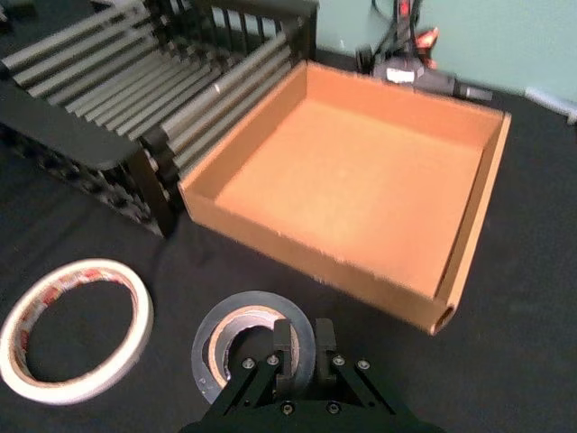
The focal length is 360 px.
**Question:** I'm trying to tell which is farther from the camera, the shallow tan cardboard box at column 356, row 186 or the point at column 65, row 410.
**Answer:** The shallow tan cardboard box at column 356, row 186

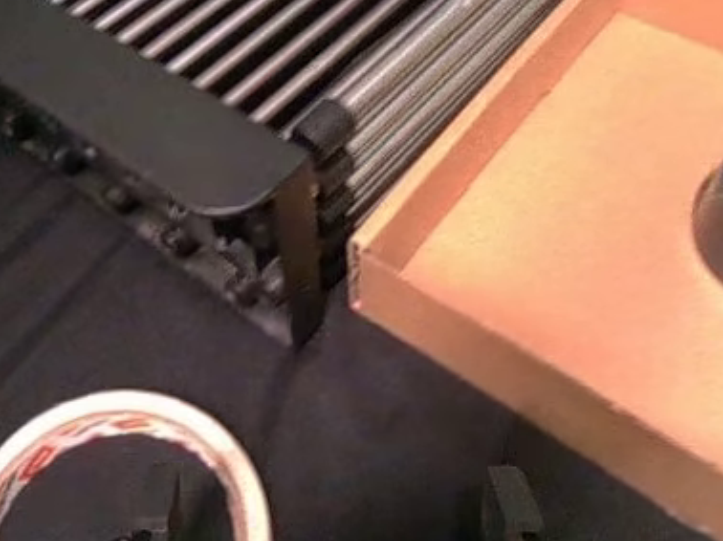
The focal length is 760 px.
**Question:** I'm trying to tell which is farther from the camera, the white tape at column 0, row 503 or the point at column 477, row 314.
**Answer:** The point at column 477, row 314

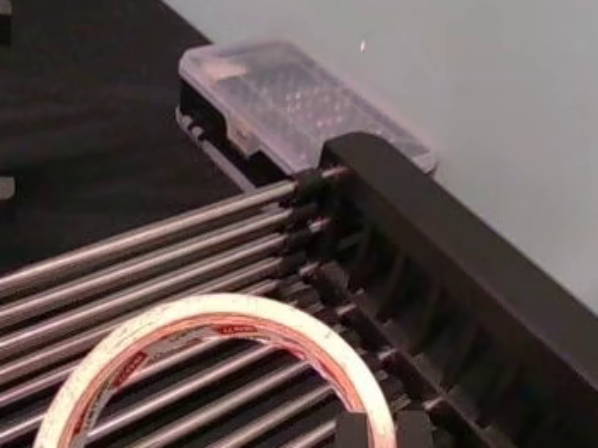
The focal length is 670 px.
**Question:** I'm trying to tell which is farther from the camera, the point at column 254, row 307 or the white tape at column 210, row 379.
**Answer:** The white tape at column 210, row 379

